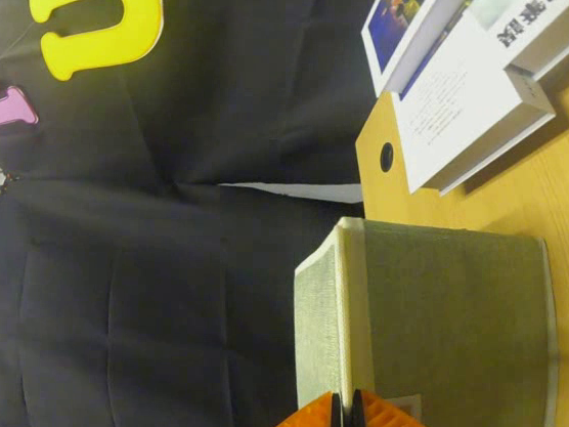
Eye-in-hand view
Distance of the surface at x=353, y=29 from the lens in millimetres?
502 millimeters
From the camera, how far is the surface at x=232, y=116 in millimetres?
782 millimeters
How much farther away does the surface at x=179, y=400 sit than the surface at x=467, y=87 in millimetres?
523 millimeters
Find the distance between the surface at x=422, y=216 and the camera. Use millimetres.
435 millimeters
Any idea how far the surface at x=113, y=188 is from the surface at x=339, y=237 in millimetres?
1059 millimeters
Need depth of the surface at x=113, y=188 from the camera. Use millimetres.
1025 millimeters
